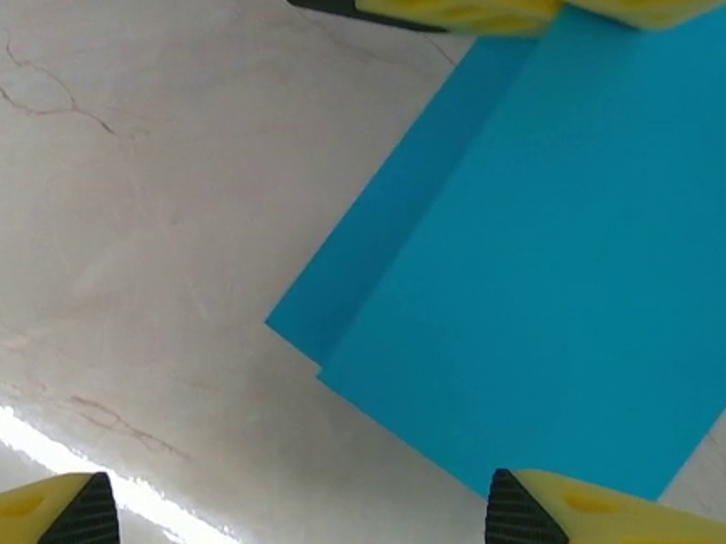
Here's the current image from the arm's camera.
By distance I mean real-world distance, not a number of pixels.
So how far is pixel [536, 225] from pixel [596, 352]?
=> 2.8 cm
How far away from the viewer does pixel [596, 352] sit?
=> 12.4 cm
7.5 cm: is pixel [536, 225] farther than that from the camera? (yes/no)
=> yes
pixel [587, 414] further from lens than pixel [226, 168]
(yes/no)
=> no
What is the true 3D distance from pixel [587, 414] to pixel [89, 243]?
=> 11.7 cm
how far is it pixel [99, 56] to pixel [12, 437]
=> 9.7 cm
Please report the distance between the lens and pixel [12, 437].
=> 15.3 cm
